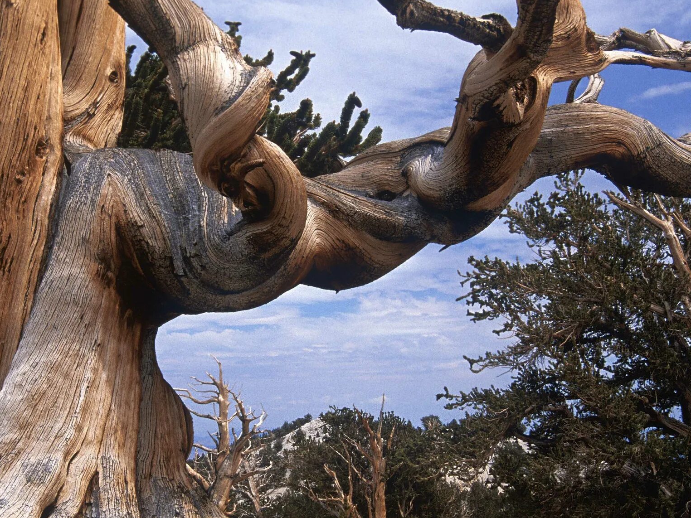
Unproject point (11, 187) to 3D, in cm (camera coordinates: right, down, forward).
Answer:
(-164, -35, 409)

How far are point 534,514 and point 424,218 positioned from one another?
5.22 m

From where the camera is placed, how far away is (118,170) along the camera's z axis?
4.05 meters

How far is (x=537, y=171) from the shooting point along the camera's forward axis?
4.66 m

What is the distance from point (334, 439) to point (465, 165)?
12.4 m

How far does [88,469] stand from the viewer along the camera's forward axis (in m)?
3.46

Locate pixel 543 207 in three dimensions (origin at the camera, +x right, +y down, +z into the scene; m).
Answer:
(2.27, -0.58, 9.90)

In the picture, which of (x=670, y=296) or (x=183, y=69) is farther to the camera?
(x=670, y=296)

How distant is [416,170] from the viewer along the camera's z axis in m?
4.36

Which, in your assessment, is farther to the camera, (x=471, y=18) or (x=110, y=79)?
(x=110, y=79)

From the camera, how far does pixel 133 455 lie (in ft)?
12.3

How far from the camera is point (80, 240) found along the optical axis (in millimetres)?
3878

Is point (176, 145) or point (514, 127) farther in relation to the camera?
point (176, 145)

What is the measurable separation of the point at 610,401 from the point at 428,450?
2396mm

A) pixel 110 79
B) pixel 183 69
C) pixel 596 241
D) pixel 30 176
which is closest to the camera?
pixel 183 69

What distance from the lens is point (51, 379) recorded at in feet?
11.7

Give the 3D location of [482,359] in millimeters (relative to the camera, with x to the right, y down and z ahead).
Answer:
(1493, 1101, 9308)

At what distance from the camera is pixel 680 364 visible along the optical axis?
27.3 feet

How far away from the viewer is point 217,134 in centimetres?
316

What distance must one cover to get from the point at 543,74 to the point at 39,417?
2678mm

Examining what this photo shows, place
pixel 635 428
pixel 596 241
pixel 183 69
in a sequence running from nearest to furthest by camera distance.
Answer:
pixel 183 69 < pixel 635 428 < pixel 596 241

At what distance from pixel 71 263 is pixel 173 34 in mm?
1147

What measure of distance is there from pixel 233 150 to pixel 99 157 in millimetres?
1251
